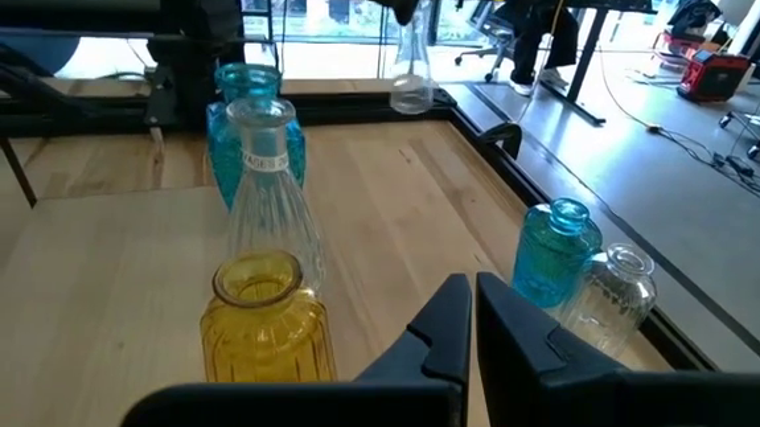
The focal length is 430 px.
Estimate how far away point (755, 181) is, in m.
2.812
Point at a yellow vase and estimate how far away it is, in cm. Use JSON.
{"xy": [266, 323], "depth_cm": 17.6}
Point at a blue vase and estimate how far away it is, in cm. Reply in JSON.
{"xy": [559, 233], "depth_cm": 36.6}
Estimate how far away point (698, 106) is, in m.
3.923
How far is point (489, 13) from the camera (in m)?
3.407
